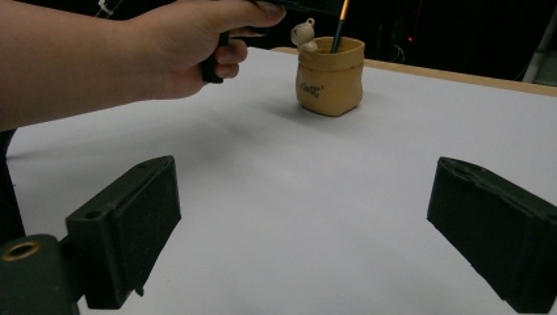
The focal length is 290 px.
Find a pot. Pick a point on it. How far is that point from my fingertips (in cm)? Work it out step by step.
Where the fingertips would meet: pixel (300, 173), depth ≈ 11.2 cm
Pot: pixel (329, 75), depth ≈ 32.1 cm
Forward = object depth − fingertip depth = 32.1 − 11.2 = 20.9 cm
Right of the fingertips ≈ 4.9 cm
Down from the fingertips ≈ -9.9 cm
Distance = √(forward² + right² + down²) = √(20.9² + 4.9² + (-9.9)²) = 23.6 cm
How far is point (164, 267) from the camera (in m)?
0.20
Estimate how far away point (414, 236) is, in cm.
19.6
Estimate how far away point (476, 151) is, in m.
0.27
